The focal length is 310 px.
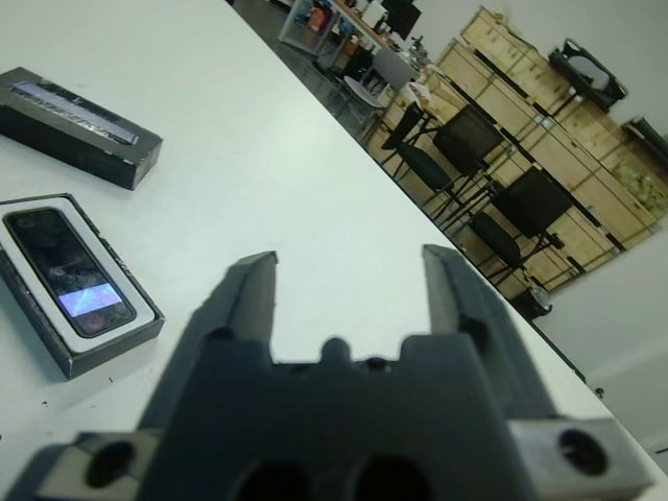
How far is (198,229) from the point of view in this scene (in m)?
0.268

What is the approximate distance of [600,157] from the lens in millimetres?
2238

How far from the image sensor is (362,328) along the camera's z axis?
31.1cm

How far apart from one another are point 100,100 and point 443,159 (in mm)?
2682

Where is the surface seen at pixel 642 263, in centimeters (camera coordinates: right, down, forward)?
(207.8, -2.9, 212.2)

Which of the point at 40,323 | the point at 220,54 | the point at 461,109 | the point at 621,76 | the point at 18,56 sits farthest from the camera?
the point at 461,109

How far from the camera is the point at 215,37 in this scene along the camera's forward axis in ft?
1.890

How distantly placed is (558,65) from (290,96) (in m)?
2.662

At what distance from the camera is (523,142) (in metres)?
2.527

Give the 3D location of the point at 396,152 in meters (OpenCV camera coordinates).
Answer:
(0.424, -0.947, 2.553)

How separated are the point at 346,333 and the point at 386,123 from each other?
2974 mm

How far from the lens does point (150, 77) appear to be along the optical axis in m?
0.369

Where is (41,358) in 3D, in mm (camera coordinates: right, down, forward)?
(-155, 46, 154)

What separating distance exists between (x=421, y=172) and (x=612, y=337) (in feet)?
6.138

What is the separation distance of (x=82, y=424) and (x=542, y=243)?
2.817m

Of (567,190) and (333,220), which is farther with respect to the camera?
(567,190)

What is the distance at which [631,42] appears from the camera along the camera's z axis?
2067 millimetres

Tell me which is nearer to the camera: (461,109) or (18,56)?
(18,56)

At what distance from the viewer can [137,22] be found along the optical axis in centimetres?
43.7

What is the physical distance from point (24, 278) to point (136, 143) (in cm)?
14.7

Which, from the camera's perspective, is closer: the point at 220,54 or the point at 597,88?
the point at 220,54

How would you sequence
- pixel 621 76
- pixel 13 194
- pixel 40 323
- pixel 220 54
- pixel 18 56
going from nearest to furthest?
pixel 40 323, pixel 13 194, pixel 18 56, pixel 220 54, pixel 621 76

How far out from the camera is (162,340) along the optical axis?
0.195 m
